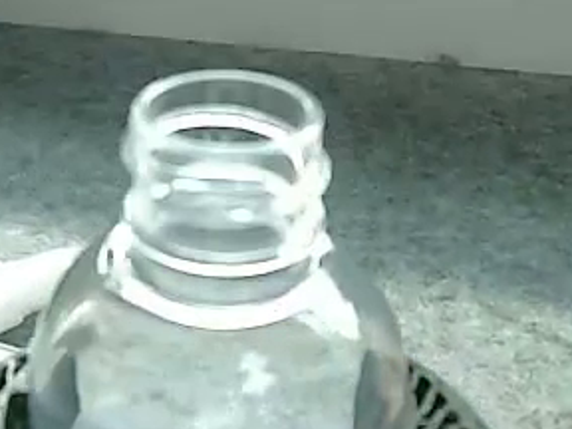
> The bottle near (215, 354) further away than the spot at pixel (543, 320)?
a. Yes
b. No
b.
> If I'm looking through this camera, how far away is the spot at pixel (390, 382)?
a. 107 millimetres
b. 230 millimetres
a.
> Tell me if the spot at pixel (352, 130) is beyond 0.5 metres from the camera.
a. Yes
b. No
b.
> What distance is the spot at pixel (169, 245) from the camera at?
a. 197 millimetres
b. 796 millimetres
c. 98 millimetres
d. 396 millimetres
c.
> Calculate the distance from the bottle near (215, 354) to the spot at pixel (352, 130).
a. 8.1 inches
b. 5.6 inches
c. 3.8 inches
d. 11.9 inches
d.
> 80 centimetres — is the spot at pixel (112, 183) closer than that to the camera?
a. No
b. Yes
b.
